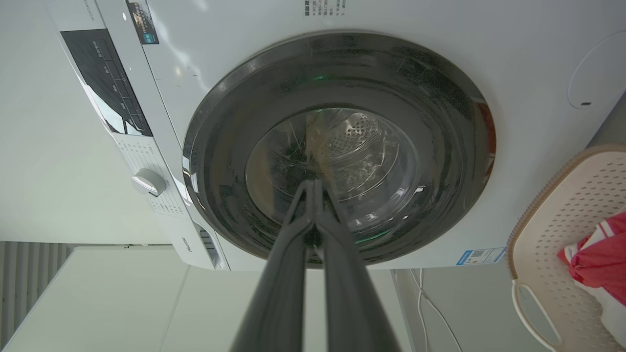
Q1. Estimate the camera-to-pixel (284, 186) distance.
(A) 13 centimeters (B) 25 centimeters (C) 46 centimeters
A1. C

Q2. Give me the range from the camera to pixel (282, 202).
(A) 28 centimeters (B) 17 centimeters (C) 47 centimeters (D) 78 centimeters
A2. C

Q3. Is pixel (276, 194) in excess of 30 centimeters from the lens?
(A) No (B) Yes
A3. B

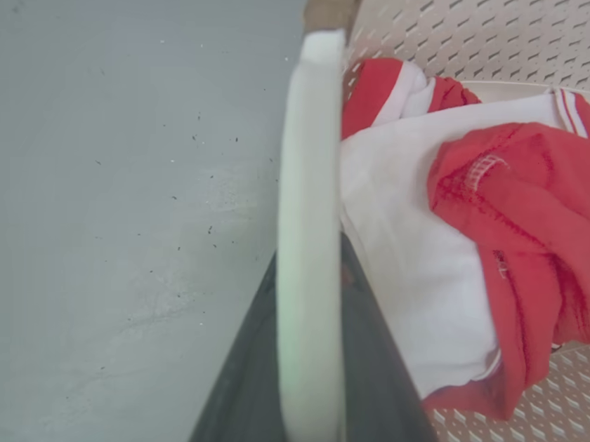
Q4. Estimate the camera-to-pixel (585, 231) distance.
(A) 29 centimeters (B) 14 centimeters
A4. B

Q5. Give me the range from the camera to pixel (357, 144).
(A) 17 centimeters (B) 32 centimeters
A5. A

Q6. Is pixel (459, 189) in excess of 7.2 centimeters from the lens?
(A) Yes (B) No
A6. A

